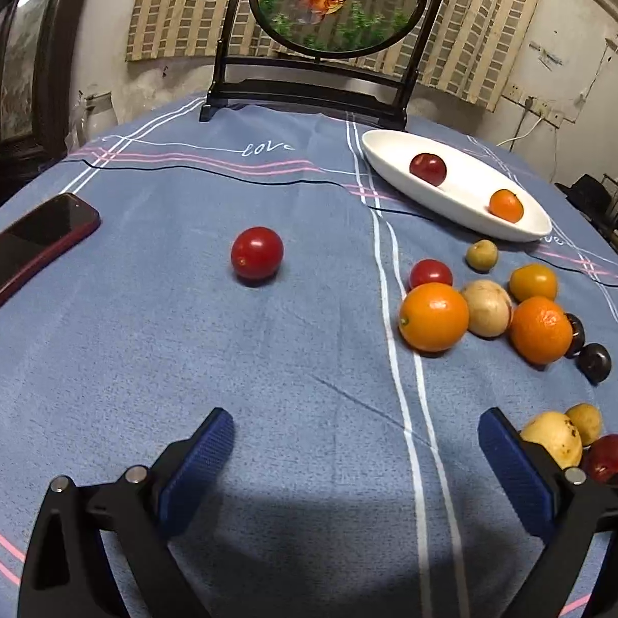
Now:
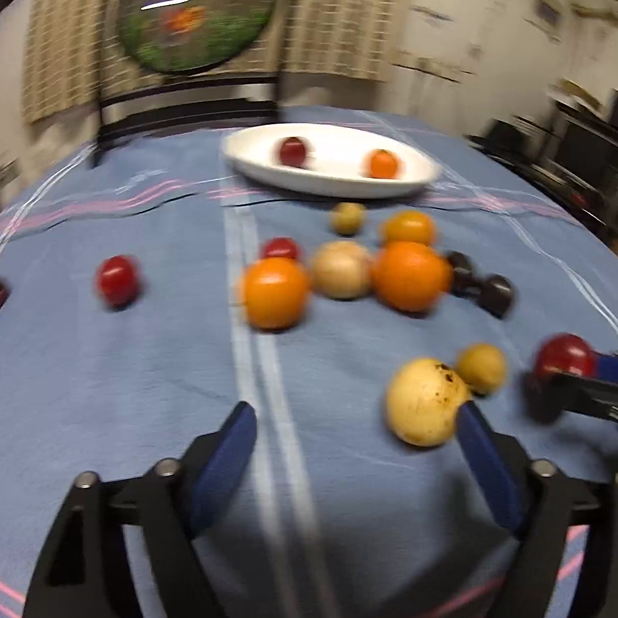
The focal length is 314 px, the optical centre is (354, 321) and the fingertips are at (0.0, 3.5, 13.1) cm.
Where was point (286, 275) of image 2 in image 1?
[453, 304]
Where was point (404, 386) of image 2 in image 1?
[537, 433]
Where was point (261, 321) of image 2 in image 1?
[420, 343]
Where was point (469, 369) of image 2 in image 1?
[580, 426]
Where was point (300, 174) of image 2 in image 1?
[440, 195]
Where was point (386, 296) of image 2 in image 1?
[516, 342]
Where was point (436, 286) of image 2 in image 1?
[563, 346]
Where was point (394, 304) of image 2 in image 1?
[522, 352]
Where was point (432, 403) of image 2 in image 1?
[558, 452]
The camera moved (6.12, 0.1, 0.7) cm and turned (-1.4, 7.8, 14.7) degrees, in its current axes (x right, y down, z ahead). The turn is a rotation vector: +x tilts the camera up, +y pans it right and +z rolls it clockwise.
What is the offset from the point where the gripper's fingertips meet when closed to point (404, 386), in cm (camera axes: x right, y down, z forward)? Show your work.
In image 1: (537, 433)
Lens distortion: too large to triangulate
Depth ≈ 12.2 cm
Right of the camera = (x - centre x) · depth / focal length = (404 - 354) · 12.2 / 314 = 1.9 cm
Down from the camera = (y - centre y) · depth / focal length = (386 - 321) · 12.2 / 314 = 2.5 cm
Offset = (right, down, depth) - fingertips = (1.9, 2.5, 12.2) - (0.0, 3.5, 13.1) = (1.9, -1.0, -0.9) cm
Between the fingers? maybe
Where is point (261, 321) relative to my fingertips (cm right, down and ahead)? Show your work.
In image 1: (420, 343)
Lens distortion: small
Corrected for the turn = (420, 343) rotated by (1.4, -7.8, -14.7) degrees = (379, 323)
Shift in x = 379 - 261 = 118 px
Pixels from centre = 379 - 354 = 25 px
Depth = (focal length · move right - pixels from centre · move ahead) / shift = (314 · 6.12 - 25 · 0.7) / 118 = (1921.68 - 17.5) / 118 = 1904.18 / 118 = 16.1 cm
Right of the camera = (x - centre x) · depth / focal length = (261 - 354) · 16.1 / 314 = -4.8 cm
Down from the camera = (y - centre y) · depth / focal length = (321 - 321) · 16.1 / 314 = 0.0 cm
Offset = (right, down, depth) - fingertips = (-4.8, 0.0, 16.1) - (0.0, 3.5, 13.1) = (-4.8, -3.5, 3.0) cm
Between the fingers? no
